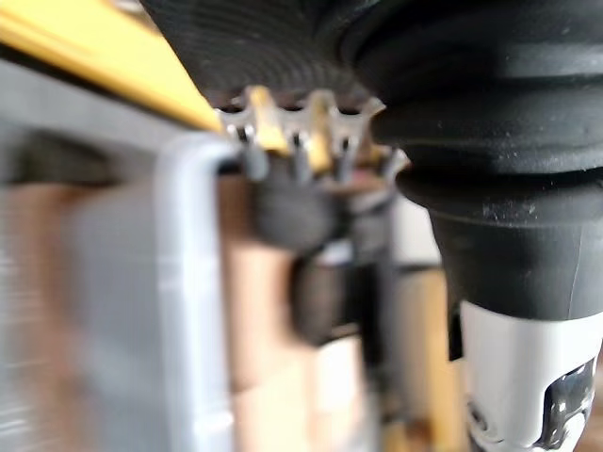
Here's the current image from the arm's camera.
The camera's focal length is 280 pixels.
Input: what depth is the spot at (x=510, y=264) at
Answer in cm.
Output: 6.1 centimeters
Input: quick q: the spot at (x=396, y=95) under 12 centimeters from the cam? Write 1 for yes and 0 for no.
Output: 1
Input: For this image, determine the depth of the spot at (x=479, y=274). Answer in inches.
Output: 2.6 inches
